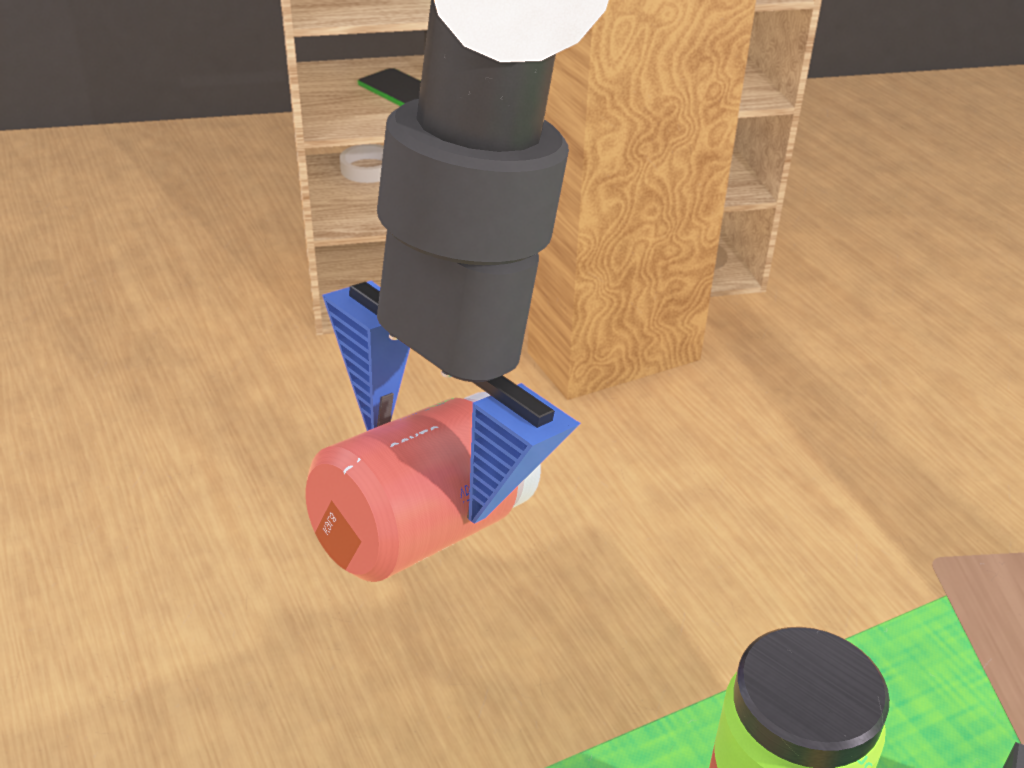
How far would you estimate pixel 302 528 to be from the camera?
1528 mm

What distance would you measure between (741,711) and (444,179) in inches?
8.83

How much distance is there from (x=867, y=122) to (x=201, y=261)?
1452 mm

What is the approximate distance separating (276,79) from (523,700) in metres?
1.593

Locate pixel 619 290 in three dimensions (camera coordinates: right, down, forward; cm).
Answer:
(15.4, -13.4, 165.9)

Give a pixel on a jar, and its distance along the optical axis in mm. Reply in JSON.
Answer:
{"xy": [400, 491], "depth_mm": 491}

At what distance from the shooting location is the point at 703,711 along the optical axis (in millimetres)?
598

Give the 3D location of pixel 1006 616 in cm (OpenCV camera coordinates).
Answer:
(27.9, 13.1, 65.2)

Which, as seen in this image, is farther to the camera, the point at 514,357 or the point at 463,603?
the point at 463,603

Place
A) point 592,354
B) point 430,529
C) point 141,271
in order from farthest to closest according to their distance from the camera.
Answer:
point 141,271, point 592,354, point 430,529

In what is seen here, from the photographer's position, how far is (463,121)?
0.421 metres

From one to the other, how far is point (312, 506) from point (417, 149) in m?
0.180

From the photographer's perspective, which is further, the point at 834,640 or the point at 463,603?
the point at 463,603

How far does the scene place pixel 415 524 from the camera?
495mm

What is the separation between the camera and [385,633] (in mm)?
1394

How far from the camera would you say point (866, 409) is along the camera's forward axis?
1748mm

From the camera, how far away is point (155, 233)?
6.882 feet

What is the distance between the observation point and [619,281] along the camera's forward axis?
1.649m
